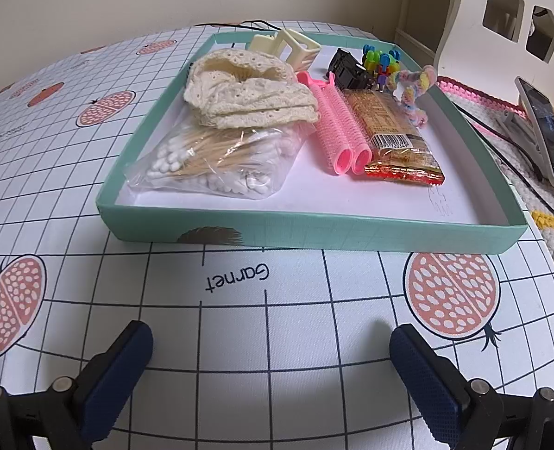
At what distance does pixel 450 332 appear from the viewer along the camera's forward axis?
0.369 feet

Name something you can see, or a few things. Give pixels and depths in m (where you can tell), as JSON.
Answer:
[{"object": "black clip", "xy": [349, 71], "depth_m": 0.217}, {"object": "pastel scrunchie", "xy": [414, 94], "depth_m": 0.169}, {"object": "shallow teal box", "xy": [310, 233], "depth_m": 0.129}, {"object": "stand", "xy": [517, 128]}, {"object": "black cable", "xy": [244, 26]}, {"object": "snack packet", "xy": [393, 138], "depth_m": 0.155}]

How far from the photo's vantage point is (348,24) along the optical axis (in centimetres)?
49.1

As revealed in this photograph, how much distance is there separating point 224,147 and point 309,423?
135 mm

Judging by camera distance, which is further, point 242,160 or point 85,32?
point 85,32

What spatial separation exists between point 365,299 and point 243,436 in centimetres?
8.1

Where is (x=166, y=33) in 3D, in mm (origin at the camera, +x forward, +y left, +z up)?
(427, 208, 373)

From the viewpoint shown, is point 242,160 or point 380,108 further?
point 380,108

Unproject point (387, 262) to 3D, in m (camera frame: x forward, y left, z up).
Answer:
(0.137, -0.056, -0.018)

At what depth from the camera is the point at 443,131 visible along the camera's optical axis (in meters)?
0.207

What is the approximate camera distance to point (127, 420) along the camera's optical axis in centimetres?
8.6

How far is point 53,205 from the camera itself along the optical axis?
15.8 cm

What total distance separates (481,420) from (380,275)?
91 mm

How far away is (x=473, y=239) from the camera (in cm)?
12.7

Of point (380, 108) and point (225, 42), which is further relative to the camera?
point (225, 42)

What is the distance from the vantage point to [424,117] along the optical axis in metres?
0.193

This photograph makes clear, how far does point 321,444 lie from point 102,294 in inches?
4.84

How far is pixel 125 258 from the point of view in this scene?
13.5 cm
